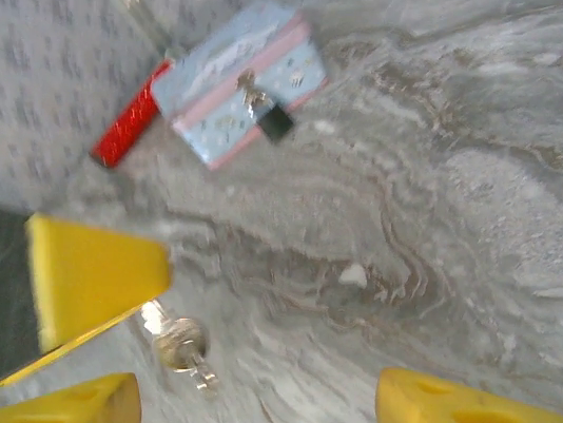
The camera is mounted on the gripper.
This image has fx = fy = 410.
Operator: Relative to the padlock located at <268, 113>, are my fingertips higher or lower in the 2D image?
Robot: Lower.
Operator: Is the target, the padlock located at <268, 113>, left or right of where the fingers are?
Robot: right
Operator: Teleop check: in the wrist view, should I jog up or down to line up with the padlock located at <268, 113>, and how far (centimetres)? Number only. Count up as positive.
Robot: 0.4
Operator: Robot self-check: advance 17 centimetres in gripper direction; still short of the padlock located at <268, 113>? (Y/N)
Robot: Y.
